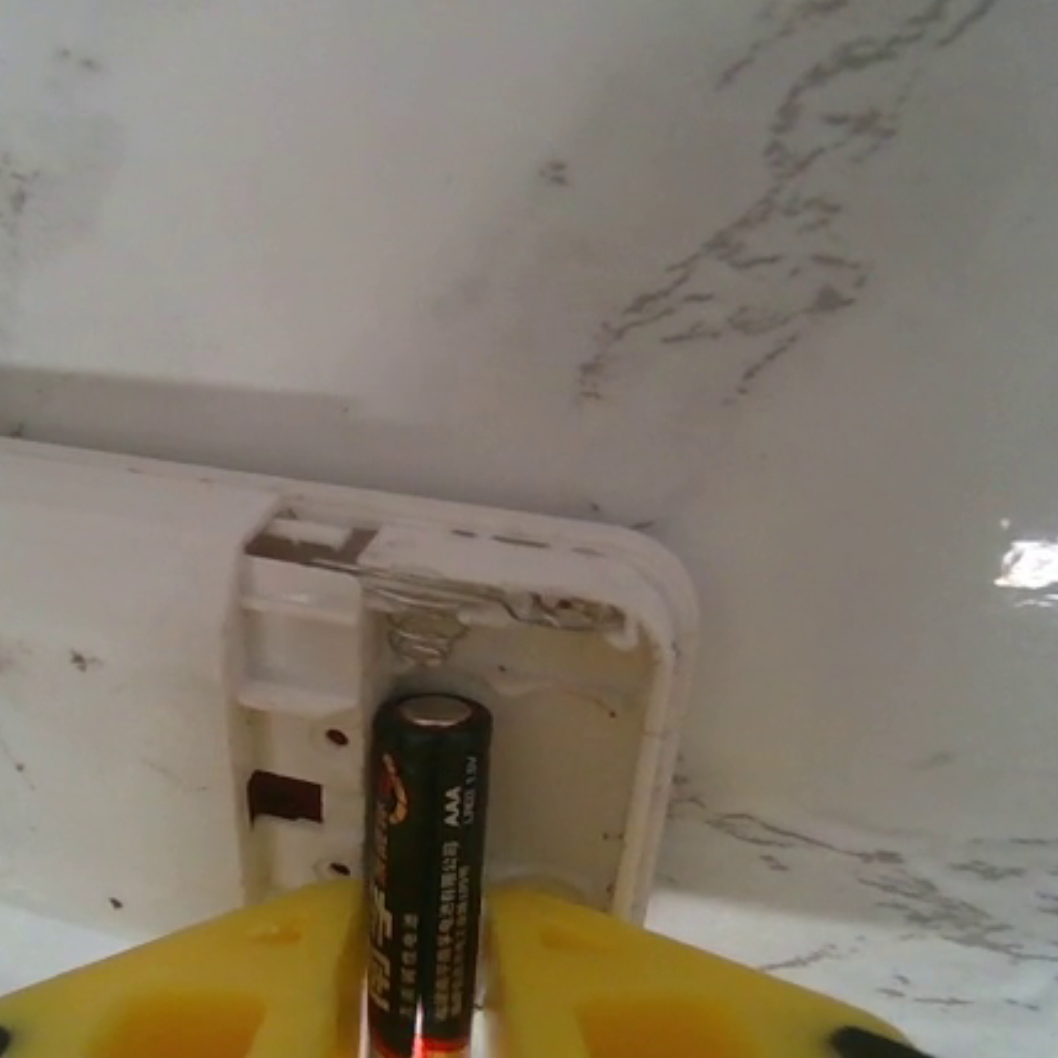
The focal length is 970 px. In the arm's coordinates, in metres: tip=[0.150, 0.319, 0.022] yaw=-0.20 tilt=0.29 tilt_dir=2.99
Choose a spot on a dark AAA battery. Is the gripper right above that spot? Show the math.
Dark AAA battery: at (425, 822)
Where the gripper would land: (425, 932)
Offset right in the image ≈ 0.001 m
Offset up in the image ≈ 0.019 m
Image right, in the arm's axes = (cos(yaw), sin(yaw)) = (cos(-0.20), sin(-0.20)) = (0.980, -0.199)
Image up, in the arm's axes = (-sin(yaw), cos(yaw)) = (0.199, 0.980)
Move = offset right * image right + offset up * image up = 0.001 * (0.980, -0.199) + 0.019 * (0.199, 0.980) = (0.005, 0.018) m
Goal = tip + move = (0.150, 0.319) + (0.005, 0.018) = (0.155, 0.337) m
Distance to move = sqrt(0.005^2 + 0.018^2) = 0.019 m
Lined up (within 0.02 m)? 0.019 < 0.02, so yes
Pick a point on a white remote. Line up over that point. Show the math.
White remote: at (3, 674)
Where the gripper would land: (425, 932)
Offset right in the image ≈ -0.038 m
Offset up in the image ≈ 0.026 m
Image right, in the arm's axes = (cos(yaw), sin(yaw)) = (cos(-0.20), sin(-0.20)) = (0.980, -0.199)
Image up, in the arm's axes = (-sin(yaw), cos(yaw)) = (0.199, 0.980)
Move = offset right * image right + offset up * image up = -0.038 * (0.980, -0.199) + 0.026 * (0.199, 0.980) = (-0.032, 0.033) m
Goal = tip + move = (0.150, 0.319) + (-0.032, 0.033) = (0.118, 0.352) m
Distance to move = sqrt((-0.032)^2 + 0.033^2) = 0.046 m
Lined up already (within 0.02 m)? 0.046 >= 0.02, so no
